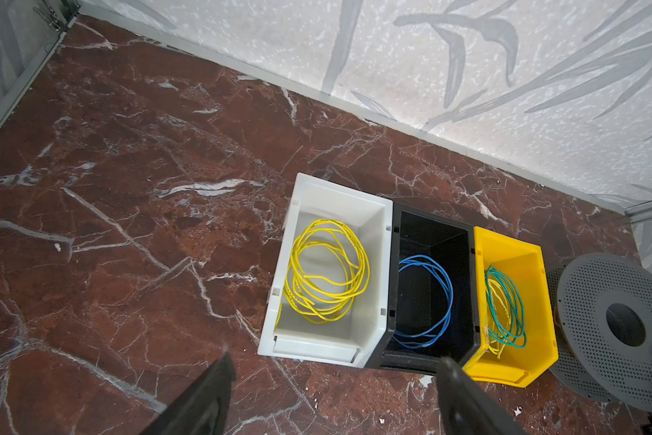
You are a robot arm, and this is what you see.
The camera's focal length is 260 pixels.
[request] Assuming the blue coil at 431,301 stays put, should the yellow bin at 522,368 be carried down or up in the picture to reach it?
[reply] up
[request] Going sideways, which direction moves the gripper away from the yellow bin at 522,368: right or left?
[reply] left
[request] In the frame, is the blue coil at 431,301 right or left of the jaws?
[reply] right
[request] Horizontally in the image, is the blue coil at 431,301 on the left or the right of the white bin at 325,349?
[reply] right
